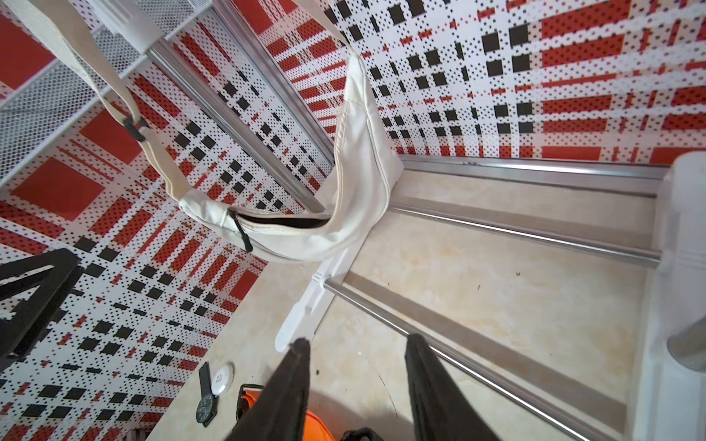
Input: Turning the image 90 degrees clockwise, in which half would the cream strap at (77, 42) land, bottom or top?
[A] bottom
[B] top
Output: [B] top
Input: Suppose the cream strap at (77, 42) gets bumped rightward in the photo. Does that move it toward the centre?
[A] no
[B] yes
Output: [B] yes
